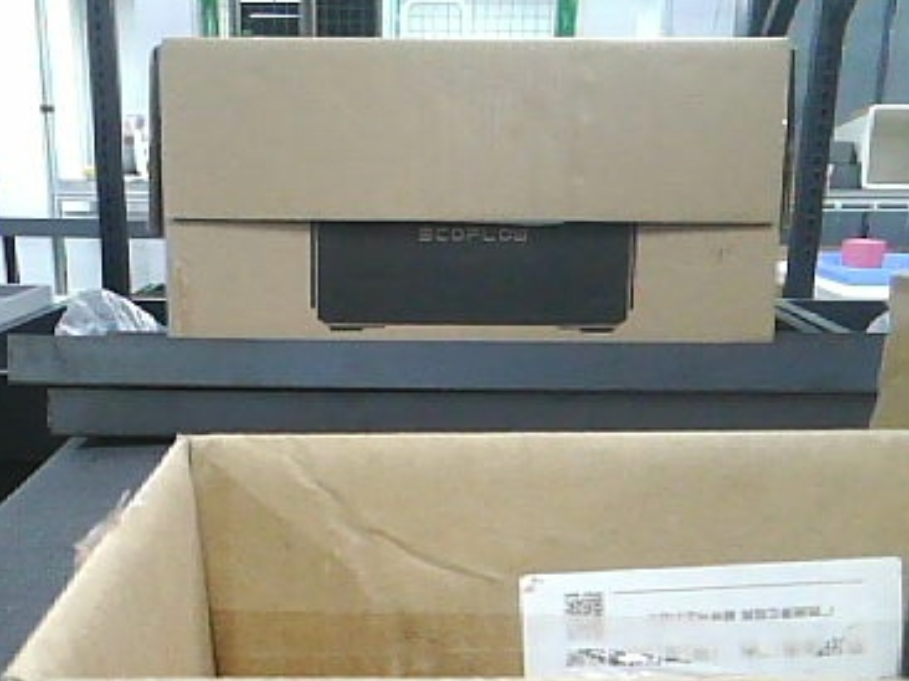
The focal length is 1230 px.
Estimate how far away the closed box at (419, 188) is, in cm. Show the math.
True size ≈ 47.6 cm
Endpoints: (162, 187), (780, 190)
Apparent size = √((780 - 162)² + (190 - 187)²) = 618 px
Depth = focal length · true size / apparent size = 1230 · 47.6 / 618 = 94.7 cm
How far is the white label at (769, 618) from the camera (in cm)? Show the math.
True size ≈ 10.8 cm
Endpoints: (522, 618), (907, 618)
Apparent size = 907 - 522 = 385 px
Depth = focal length · true size / apparent size = 1230 · 10.8 / 385 = 34.5 cm
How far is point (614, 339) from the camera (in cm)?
98.2
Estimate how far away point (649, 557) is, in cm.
35.9
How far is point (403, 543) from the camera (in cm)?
35.6
